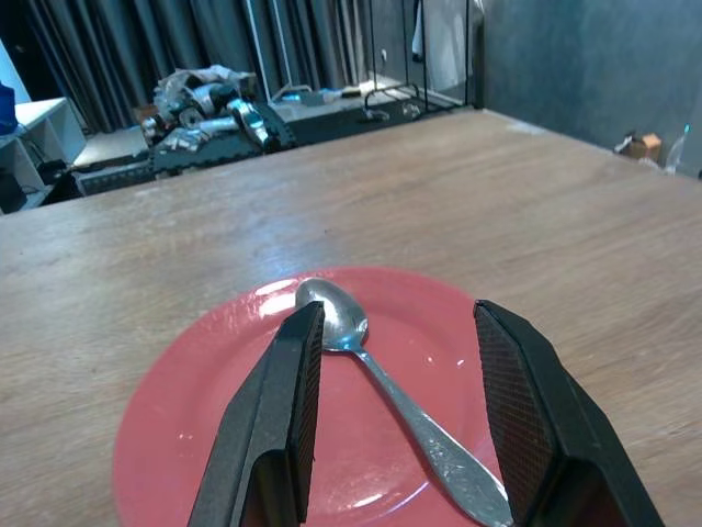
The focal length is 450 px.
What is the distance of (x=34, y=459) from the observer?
0.719ft

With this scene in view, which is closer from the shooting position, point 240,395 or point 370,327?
point 240,395

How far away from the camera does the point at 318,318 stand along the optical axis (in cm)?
9.8

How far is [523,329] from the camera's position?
0.088m

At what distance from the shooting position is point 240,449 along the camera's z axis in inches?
2.62

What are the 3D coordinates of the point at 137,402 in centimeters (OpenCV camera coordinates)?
(-10.7, 7.3, 22.3)

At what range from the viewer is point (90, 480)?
0.204m

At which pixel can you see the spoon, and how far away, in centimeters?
[381, 378], 21.4 centimeters

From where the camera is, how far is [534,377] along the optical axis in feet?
0.251

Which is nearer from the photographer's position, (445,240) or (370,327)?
(370,327)

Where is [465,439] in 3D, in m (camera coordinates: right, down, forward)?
(0.049, 0.078, 0.190)

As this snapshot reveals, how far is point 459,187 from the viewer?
1.474 feet

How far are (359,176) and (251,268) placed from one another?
0.200 metres

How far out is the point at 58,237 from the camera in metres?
0.467

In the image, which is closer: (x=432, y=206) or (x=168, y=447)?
(x=168, y=447)

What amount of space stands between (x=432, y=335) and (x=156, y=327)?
18.4cm

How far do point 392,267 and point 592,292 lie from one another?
0.432 feet

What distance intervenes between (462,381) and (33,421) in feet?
0.750
